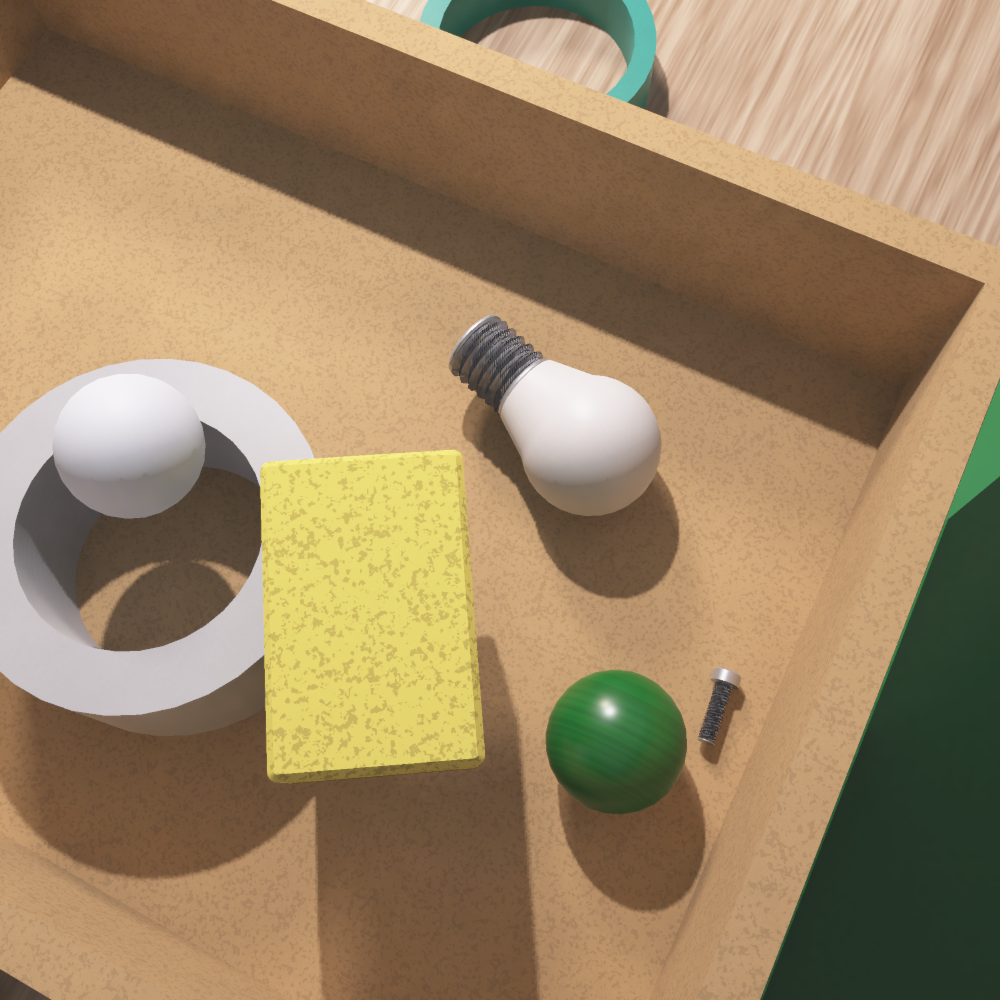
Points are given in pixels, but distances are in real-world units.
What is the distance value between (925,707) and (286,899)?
2.985ft

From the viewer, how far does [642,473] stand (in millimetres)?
342

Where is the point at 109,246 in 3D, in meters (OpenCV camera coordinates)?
(-0.150, -0.097, 0.412)

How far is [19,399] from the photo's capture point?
391mm

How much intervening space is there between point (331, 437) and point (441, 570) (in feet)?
0.37

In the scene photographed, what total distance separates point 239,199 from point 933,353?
26.2 cm

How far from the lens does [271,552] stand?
28.7cm

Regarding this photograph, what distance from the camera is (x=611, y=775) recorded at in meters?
0.31

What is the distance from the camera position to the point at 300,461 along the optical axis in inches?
11.63

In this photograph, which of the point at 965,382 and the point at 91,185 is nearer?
the point at 965,382

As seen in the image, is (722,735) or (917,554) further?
(722,735)

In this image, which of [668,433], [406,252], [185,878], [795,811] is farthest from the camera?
[406,252]

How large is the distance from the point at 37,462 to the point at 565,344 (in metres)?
0.18

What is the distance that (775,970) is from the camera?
118.7 centimetres

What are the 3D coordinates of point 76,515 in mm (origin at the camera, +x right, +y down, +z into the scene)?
(-143, 5, 362)

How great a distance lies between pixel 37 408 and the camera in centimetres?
33.7

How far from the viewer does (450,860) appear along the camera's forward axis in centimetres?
33.6
